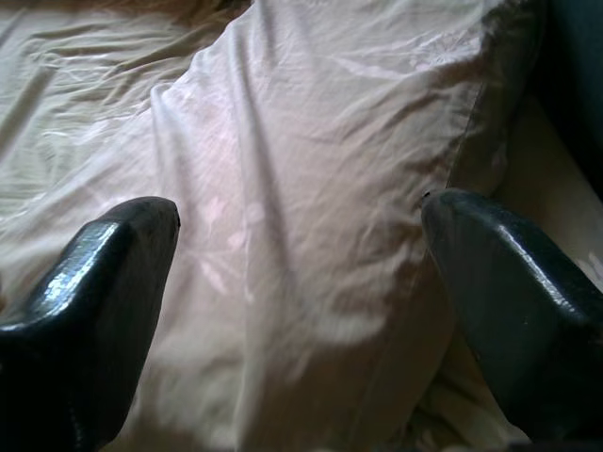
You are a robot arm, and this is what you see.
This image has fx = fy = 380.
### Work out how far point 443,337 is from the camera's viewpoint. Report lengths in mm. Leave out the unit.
261

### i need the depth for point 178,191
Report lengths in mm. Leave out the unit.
300

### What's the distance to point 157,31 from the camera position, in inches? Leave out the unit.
28

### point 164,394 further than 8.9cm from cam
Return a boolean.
true

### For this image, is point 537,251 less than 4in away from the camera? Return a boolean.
true

